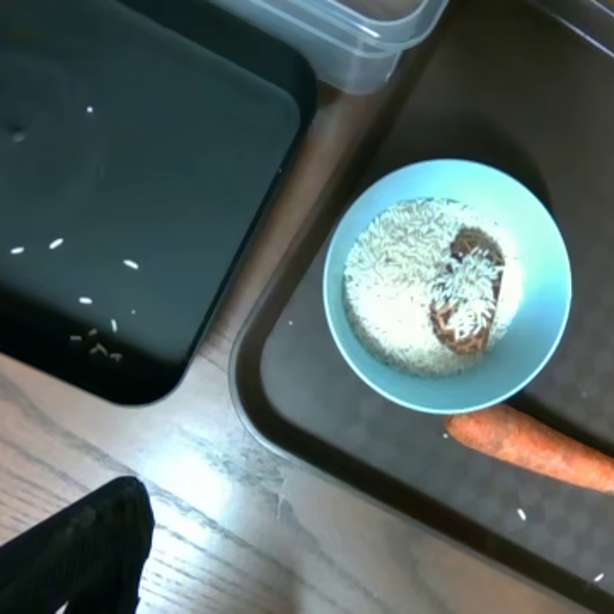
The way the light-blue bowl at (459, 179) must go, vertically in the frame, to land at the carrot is down.
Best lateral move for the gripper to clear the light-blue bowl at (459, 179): left.
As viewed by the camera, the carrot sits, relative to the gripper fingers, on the right.
